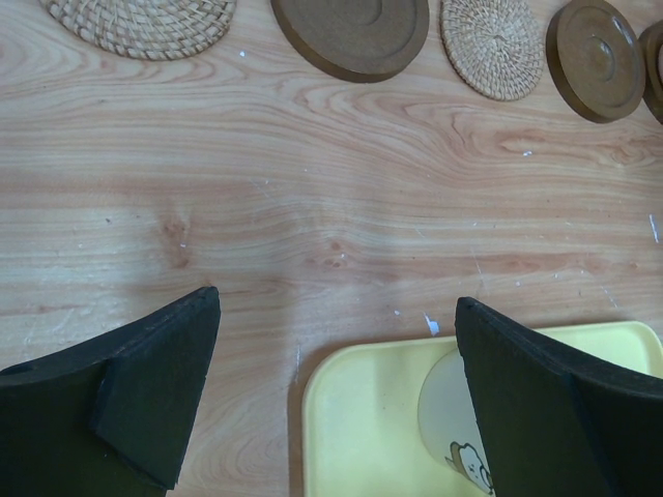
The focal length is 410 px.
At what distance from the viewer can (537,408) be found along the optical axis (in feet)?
0.288

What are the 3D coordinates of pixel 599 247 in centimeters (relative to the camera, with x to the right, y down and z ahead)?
(21.8, -0.4, 33.3)

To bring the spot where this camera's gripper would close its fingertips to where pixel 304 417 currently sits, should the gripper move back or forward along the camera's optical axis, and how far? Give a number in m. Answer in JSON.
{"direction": "forward", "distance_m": 0.069}

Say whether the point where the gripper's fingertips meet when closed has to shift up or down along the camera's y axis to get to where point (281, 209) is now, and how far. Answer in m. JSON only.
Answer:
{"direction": "up", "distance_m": 0.043}

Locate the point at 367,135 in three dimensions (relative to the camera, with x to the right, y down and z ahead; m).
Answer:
(0.019, -0.076, 0.264)

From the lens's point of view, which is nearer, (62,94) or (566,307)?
(62,94)

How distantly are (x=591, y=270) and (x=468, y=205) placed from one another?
0.129m

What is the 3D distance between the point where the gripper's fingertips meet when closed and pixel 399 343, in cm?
10.6

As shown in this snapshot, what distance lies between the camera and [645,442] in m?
0.057

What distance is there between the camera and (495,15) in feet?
1.020

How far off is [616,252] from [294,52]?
0.306 meters

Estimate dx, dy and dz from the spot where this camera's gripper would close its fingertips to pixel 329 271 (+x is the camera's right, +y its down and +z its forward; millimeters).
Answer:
(-4, -7, 96)

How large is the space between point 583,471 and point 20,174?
0.243 meters

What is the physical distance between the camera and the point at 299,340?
0.234 meters

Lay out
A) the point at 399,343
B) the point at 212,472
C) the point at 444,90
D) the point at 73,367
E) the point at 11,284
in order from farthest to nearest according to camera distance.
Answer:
the point at 444,90, the point at 399,343, the point at 212,472, the point at 11,284, the point at 73,367

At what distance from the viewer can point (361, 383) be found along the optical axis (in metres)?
0.241

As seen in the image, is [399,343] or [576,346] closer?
[399,343]

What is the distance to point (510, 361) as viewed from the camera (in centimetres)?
10.1

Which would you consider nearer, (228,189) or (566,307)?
(228,189)

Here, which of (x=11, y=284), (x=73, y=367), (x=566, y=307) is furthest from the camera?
(x=566, y=307)

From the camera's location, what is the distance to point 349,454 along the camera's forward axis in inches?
9.23

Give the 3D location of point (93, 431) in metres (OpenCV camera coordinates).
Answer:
(-0.045, 0.033, 0.074)

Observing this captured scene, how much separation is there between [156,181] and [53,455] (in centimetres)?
17.2

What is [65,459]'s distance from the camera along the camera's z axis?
6.9 cm

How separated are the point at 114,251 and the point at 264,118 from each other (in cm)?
11.1

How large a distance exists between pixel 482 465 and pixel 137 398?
177 mm

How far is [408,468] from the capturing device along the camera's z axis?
0.247 m
